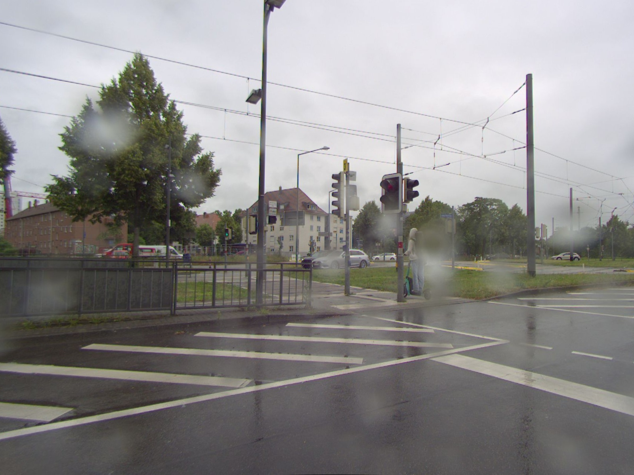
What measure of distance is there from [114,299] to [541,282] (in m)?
11.7

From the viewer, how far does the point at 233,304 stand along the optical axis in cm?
796

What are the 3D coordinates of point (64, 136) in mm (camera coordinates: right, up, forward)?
(-16786, 6496, 26922)

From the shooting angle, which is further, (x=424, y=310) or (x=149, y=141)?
(x=149, y=141)

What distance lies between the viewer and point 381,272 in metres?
20.8

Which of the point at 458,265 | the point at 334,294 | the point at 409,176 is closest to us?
the point at 409,176

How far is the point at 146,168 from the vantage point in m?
25.5

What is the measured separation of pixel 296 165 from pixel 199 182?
829 centimetres

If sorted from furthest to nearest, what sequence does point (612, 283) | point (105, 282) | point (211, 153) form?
point (211, 153)
point (612, 283)
point (105, 282)

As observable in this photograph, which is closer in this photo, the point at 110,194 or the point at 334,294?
the point at 334,294

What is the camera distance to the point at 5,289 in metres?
6.10

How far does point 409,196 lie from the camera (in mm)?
9846

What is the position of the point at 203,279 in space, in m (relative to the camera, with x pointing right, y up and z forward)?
(-4.57, -1.64, 16.03)

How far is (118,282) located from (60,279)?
814mm

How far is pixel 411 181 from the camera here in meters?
9.76

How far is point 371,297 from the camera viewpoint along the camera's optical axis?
10.3m

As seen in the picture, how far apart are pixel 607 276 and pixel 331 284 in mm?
10261

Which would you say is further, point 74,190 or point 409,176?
point 74,190

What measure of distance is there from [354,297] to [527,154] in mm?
11314

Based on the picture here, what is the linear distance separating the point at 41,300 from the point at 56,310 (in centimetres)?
25

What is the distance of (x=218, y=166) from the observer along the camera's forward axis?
96.3 ft

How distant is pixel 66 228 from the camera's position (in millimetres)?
76853

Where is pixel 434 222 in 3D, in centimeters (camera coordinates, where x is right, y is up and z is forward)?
(2280, 278, 7412)
